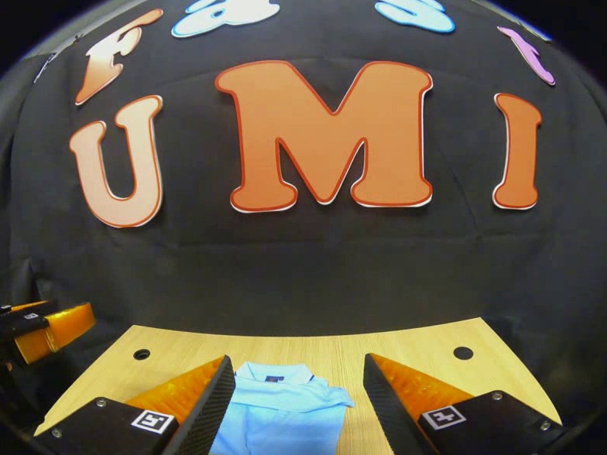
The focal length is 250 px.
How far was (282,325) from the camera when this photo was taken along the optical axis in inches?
22.94

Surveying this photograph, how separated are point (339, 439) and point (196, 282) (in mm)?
500

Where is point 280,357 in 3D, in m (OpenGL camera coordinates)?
(-0.052, -0.346, -0.505)

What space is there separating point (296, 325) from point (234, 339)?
7.14 inches

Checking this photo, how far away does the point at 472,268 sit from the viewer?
48.9 cm

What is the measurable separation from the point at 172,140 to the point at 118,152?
0.160m

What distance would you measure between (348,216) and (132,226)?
1.629 feet

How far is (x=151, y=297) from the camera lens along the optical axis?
57.4 centimetres

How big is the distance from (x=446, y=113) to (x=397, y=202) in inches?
9.02

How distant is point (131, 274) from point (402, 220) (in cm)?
68.9

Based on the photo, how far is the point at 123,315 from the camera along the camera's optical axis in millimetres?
611

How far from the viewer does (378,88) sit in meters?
0.353

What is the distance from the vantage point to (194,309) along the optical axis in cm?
58.3

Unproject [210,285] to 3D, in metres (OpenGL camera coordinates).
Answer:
(-0.225, -0.155, -0.551)

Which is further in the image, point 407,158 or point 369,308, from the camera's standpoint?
point 369,308

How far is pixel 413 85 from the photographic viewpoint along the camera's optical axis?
13.48 inches

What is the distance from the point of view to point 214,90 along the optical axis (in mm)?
378

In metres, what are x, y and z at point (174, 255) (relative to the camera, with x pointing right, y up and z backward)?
(-0.306, -0.070, -0.527)

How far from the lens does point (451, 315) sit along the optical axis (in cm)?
54.8

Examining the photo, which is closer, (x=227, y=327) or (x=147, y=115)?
(x=147, y=115)

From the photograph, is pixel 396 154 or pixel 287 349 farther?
pixel 287 349
